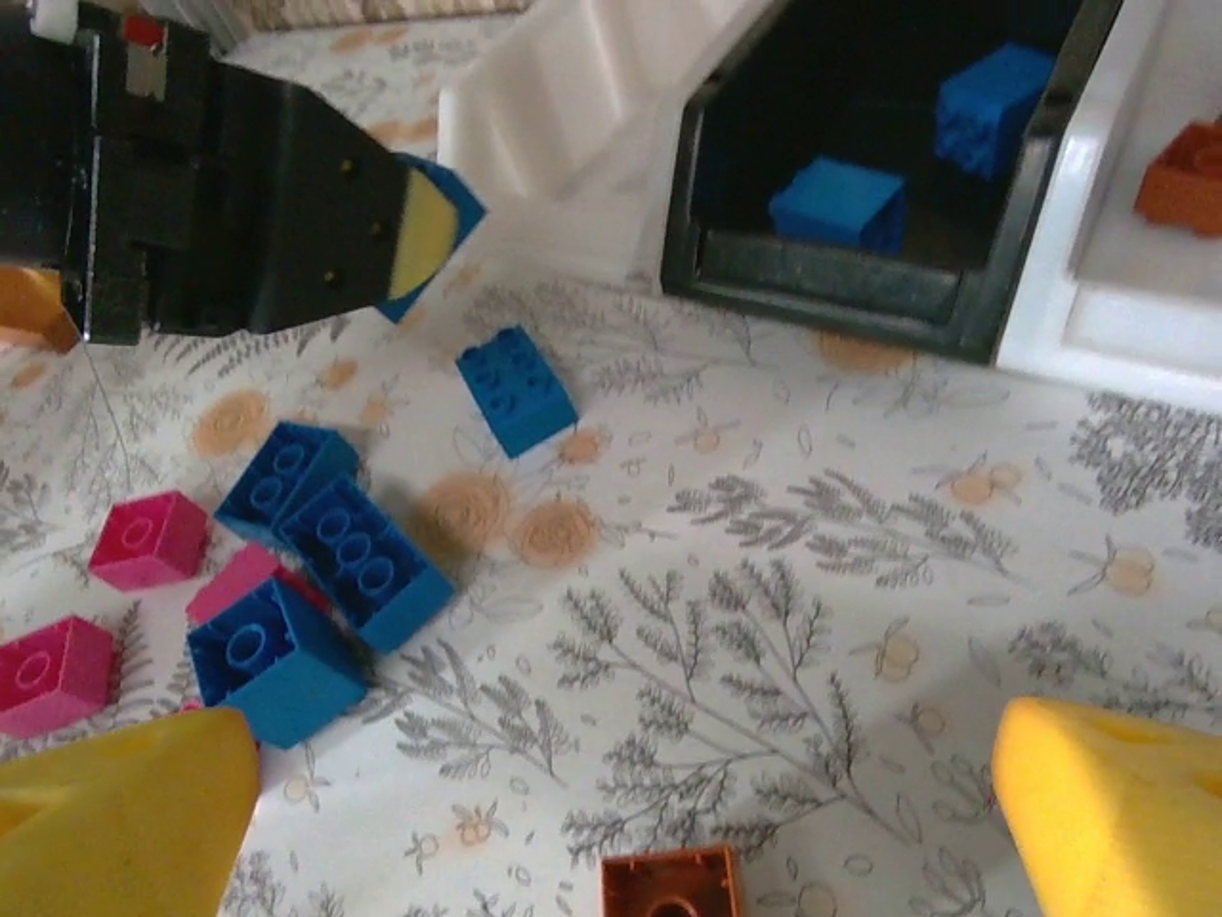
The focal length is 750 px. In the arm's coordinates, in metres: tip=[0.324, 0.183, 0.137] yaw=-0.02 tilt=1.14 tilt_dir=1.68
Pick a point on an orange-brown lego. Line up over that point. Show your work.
Orange-brown lego: at (680, 883)
Spot straight below the gripper: (739, 882)
Gap right in the picture: about -0.014 m
Gap up in the picture: about 0.001 m
Picture right, in the arm's axes = (cos(yaw), sin(yaw)) = (cos(-0.02), sin(-0.02)) = (1.000, -0.020)
Picture up, in the arm's axes = (-sin(yaw), cos(yaw)) = (0.020, 1.000)
Move = gap right * picture right + gap up * picture up = -0.014 * (1.000, -0.020) + 0.001 * (0.020, 1.000) = (-0.014, 0.001) m
New position = tip + move = (0.324, 0.183) + (-0.014, 0.001) = (0.310, 0.184) m
Distance to move = sqrt((-0.014)^2 + 0.001^2) = 0.014 m
Lined up before moving (within 0.02 m)? 0.014 < 0.02, so yes
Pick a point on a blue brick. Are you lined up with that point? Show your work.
Blue brick: at (273, 660)
Spot straight below the gripper: (739, 882)
Gap right in the picture: about -0.130 m
Gap up in the picture: about 0.063 m
Picture right, in the arm's axes = (cos(yaw), sin(yaw)) = (cos(-0.02), sin(-0.02)) = (1.000, -0.020)
Picture up, in the arm's axes = (-sin(yaw), cos(yaw)) = (0.020, 1.000)
Move = gap right * picture right + gap up * picture up = -0.130 * (1.000, -0.020) + 0.063 * (0.020, 1.000) = (-0.129, 0.066) m
New position = tip + move = (0.324, 0.183) + (-0.129, 0.066) = (0.195, 0.249) m
Distance to move = sqrt((-0.129)^2 + 0.066^2) = 0.145 m
Lined up (within 0.02 m)? 0.145 >= 0.02, so no
